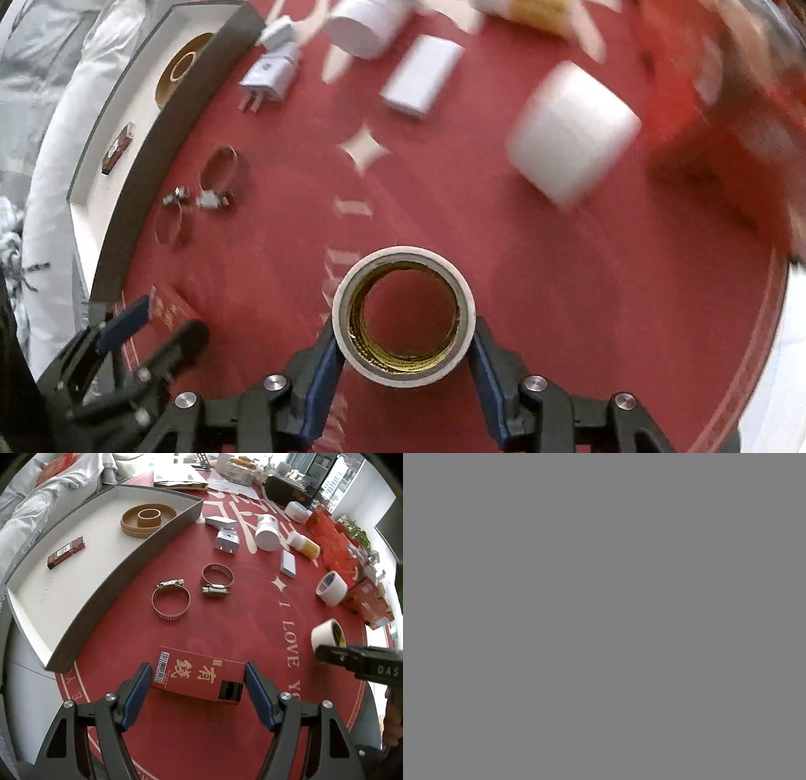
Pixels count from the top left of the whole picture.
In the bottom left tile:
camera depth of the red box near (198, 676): 10.6 cm
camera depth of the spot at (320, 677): 15.0 cm
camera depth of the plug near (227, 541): 18.5 cm
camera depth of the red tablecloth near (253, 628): 15.9 cm
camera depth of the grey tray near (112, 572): 11.6 cm
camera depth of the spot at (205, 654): 13.9 cm
